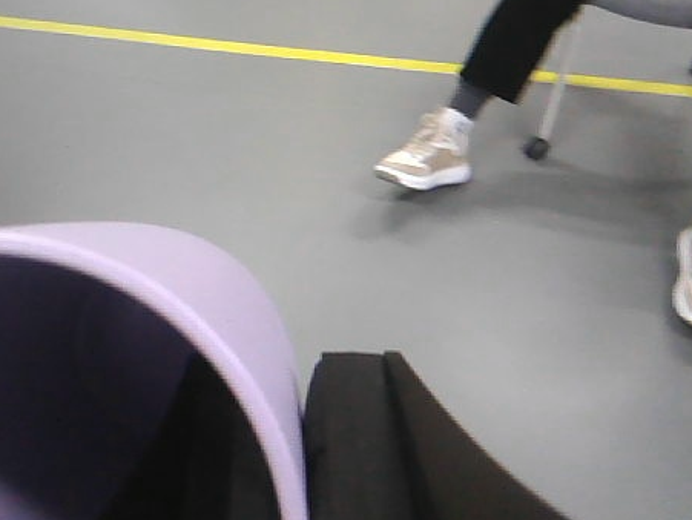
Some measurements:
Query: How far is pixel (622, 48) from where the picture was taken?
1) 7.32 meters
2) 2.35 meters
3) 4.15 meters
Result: 2) 2.35 meters
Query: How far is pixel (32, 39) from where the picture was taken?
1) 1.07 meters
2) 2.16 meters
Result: 2) 2.16 meters
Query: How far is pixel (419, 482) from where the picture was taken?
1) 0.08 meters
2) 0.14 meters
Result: 1) 0.08 meters
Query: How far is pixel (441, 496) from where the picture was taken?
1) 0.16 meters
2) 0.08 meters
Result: 2) 0.08 meters
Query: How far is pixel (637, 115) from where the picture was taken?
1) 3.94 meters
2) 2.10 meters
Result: 2) 2.10 meters
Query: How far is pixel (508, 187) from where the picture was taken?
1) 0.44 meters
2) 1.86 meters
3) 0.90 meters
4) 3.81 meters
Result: 2) 1.86 meters
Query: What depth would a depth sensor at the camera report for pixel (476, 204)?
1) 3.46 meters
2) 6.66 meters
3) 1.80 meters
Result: 3) 1.80 meters
